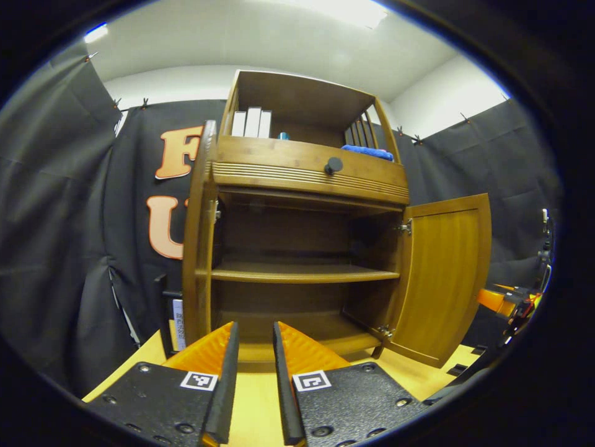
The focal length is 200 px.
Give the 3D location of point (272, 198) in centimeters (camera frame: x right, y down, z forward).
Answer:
(-6.2, -7.0, 49.4)

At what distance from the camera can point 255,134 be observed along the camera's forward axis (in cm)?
51.1

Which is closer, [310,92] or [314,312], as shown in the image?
[310,92]

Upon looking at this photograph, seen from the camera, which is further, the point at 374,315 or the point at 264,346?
the point at 374,315

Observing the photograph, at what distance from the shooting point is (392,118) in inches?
73.89

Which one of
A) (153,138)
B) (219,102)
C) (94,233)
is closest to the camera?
(94,233)

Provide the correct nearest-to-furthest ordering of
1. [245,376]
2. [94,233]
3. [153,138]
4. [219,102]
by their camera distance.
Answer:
1. [245,376]
2. [94,233]
3. [153,138]
4. [219,102]

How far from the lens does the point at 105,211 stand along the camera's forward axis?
581 mm

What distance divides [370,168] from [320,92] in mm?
468

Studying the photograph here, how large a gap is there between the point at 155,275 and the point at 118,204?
16.73 inches

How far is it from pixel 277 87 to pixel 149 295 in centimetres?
122.5

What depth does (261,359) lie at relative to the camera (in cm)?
39.3

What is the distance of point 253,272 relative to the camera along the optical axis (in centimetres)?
46.4

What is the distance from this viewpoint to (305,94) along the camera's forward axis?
66.5cm

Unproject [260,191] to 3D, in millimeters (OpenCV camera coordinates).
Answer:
(-80, -81, 427)

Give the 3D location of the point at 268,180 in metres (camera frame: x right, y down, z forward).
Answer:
(-0.061, -0.107, 0.425)

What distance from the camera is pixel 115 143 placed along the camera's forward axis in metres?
0.616

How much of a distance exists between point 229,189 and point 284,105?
2.049 feet

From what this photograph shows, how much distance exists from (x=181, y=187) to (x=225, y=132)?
430 millimetres

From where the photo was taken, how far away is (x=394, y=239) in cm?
57.2

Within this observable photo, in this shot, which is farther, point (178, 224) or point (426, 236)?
point (178, 224)

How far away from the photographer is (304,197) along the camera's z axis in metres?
0.454

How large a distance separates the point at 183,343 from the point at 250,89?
42.19 inches
